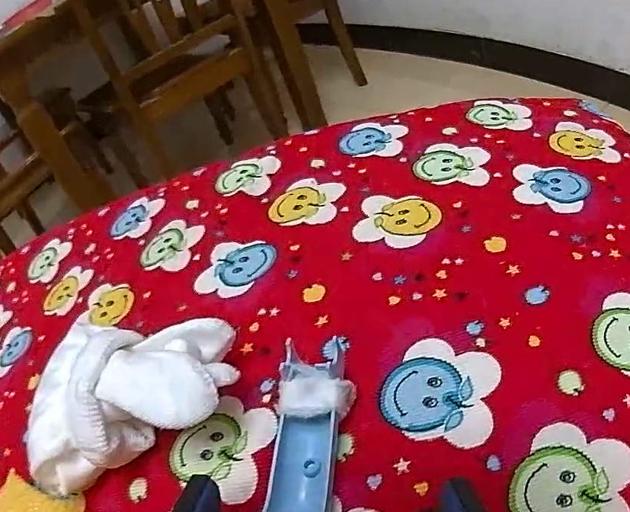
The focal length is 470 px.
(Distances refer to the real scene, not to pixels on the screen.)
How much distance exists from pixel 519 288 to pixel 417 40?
1.889 metres

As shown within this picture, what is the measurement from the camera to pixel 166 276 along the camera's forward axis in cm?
21.9

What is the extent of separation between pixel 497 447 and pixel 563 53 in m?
1.619

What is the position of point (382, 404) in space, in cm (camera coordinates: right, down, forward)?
(2.1, 4.5, 13.8)

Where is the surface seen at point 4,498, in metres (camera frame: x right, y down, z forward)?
(-0.115, 0.079, 0.127)

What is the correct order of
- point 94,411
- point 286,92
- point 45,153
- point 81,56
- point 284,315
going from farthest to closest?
point 81,56
point 286,92
point 45,153
point 284,315
point 94,411

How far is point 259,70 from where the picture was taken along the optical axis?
1174 mm

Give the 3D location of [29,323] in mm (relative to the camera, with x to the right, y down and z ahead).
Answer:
(-166, 30, 236)

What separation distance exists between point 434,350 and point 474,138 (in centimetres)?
13.7

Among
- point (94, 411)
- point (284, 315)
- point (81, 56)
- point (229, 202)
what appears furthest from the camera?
point (81, 56)

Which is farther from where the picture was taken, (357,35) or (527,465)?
(357,35)

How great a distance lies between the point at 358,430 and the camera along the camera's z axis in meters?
0.133

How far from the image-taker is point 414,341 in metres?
0.152

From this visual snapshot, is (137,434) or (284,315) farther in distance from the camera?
(284,315)

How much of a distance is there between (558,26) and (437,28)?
1.692ft

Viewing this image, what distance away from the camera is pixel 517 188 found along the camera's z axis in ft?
0.649

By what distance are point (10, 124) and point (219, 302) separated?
221.0 cm

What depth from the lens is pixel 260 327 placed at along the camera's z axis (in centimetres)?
17.6

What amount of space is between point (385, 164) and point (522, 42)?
1.545 metres

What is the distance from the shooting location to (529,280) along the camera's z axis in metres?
0.158

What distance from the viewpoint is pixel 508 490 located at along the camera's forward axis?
106 millimetres

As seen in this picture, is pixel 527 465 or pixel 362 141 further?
pixel 362 141

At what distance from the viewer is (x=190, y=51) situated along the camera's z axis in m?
1.082
